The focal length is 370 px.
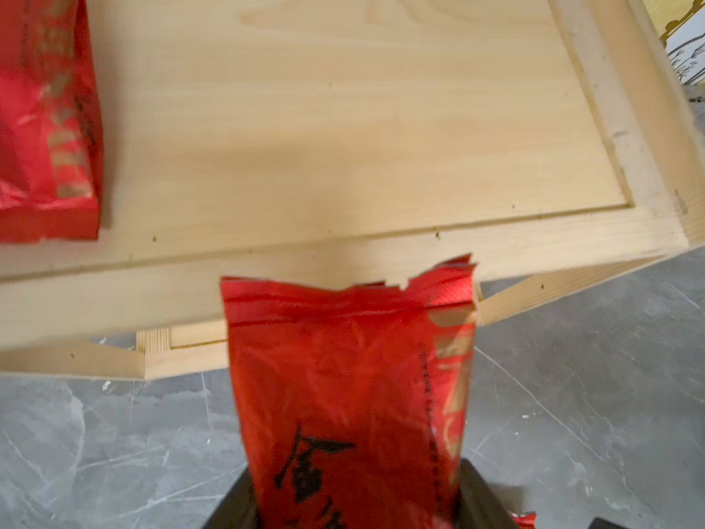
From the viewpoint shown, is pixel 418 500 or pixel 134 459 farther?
pixel 134 459

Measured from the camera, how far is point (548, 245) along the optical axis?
0.15 metres

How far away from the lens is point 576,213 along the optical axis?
0.508 ft

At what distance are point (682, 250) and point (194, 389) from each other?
336 millimetres

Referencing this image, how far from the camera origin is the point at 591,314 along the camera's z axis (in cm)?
37.8

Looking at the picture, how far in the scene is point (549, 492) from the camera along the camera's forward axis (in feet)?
1.05

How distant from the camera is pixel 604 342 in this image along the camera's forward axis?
370 millimetres

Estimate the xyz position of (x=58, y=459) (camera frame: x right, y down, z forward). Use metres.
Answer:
(-0.232, 0.144, 0.285)

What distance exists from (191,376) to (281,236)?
234 mm

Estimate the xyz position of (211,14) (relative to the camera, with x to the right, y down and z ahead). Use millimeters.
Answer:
(-63, -104, 164)

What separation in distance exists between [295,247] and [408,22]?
0.12m

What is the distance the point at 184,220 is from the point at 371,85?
0.315 feet

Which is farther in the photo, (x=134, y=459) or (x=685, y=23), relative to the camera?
(x=685, y=23)

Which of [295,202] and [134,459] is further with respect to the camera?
[134,459]

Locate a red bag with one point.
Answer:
[349,384]

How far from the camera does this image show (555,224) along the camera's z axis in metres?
0.15

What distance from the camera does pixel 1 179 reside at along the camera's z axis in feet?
0.39

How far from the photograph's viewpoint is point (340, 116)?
15.6cm
